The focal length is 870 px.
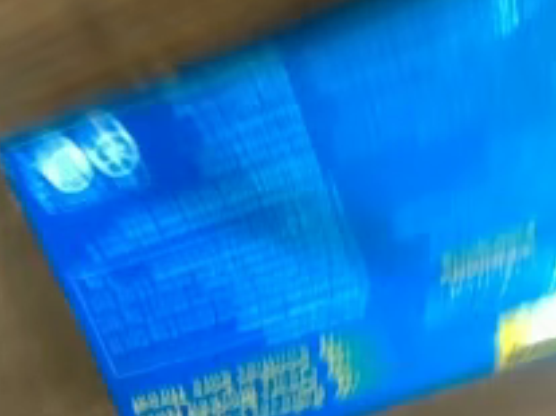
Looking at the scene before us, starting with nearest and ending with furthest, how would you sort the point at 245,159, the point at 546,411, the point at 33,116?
the point at 245,159, the point at 33,116, the point at 546,411

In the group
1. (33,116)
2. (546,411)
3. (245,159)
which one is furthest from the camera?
(546,411)

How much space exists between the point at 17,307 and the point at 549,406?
0.434ft

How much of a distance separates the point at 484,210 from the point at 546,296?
23 millimetres

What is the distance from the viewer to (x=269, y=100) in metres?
0.16

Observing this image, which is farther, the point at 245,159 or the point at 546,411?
the point at 546,411

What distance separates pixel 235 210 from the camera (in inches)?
6.57

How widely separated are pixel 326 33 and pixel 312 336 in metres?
0.06

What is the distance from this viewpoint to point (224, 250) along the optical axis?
0.554 feet

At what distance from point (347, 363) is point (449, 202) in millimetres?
38

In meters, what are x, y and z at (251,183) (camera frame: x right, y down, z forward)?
(-0.006, -0.004, 0.166)

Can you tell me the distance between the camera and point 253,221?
6.60 inches

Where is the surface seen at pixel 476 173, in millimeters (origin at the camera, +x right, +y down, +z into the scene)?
(36, -6, 172)

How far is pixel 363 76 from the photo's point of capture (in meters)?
0.16

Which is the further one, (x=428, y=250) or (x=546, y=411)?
(x=546, y=411)

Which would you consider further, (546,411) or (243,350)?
(546,411)

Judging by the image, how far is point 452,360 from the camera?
0.18m

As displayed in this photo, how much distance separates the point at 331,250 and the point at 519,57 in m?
0.05

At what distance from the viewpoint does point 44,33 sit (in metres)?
0.18

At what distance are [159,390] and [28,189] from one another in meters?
0.05

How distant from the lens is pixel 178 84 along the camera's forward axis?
0.525ft

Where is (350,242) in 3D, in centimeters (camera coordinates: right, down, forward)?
(1.3, 0.7, 17.2)

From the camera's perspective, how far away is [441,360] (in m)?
0.18
